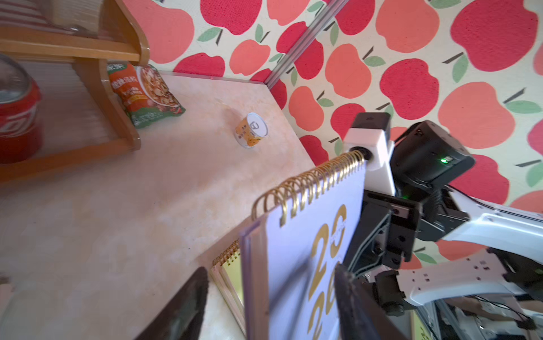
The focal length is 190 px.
Swiping the green snack packet near (146, 94) away from the gripper: right or left, from the camera's view?
Answer: Left
Is the green snack packet near (146, 94) closer to the image's right edge than to its left edge?
Answer: No
